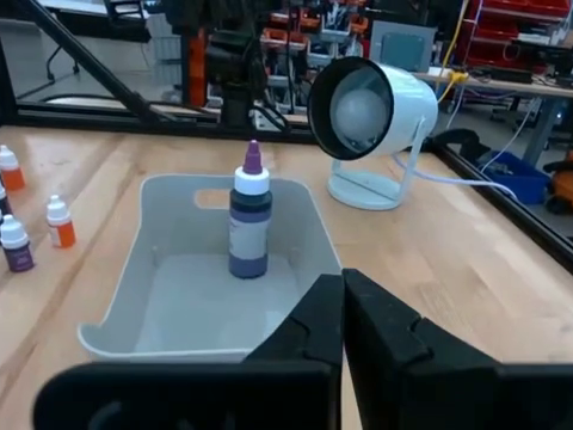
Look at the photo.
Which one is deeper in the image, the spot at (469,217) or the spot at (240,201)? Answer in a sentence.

Of the pair the spot at (240,201) and the spot at (469,217), the one farther out is the spot at (469,217).

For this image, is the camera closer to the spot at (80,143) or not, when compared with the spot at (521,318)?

No.

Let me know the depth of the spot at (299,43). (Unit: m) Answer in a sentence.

The spot at (299,43) has a depth from the camera of 2.043 meters.

